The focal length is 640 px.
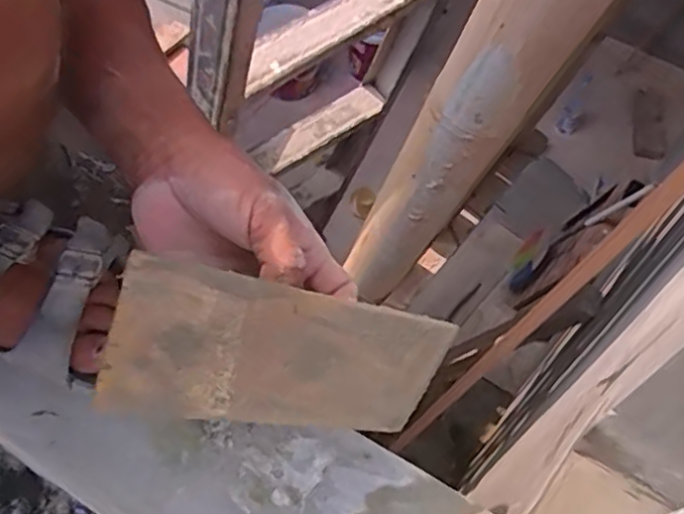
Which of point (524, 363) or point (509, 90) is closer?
point (509, 90)

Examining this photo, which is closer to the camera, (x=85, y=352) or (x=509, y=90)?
(x=85, y=352)

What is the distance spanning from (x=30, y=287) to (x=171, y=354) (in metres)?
0.221

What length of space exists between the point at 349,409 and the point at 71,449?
22.7 cm

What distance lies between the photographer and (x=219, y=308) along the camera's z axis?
284mm

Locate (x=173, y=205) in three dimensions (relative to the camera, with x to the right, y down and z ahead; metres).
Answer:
(-0.085, -0.026, 0.323)

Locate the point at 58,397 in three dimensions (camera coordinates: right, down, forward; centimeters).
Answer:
(-20.0, 9.9, 45.1)

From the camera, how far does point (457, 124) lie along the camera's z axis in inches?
22.93

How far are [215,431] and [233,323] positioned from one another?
0.187 meters

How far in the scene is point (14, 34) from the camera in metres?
0.178

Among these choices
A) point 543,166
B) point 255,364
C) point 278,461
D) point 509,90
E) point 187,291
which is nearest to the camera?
point 187,291

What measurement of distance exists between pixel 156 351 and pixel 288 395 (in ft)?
0.234

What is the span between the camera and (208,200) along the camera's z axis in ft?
1.018

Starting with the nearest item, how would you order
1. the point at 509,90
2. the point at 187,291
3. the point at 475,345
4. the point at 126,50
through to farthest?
the point at 187,291
the point at 126,50
the point at 509,90
the point at 475,345

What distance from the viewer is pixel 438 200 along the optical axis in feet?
2.264

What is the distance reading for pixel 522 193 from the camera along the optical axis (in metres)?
2.458

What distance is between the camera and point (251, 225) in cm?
30.7

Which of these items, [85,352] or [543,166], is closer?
[85,352]

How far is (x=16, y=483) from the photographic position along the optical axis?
2.398 metres

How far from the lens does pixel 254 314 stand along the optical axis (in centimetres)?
28.9

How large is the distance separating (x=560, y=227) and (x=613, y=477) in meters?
2.075

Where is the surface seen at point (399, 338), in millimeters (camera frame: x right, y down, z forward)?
(28, 41, 318)

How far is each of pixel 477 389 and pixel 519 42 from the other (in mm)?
1780
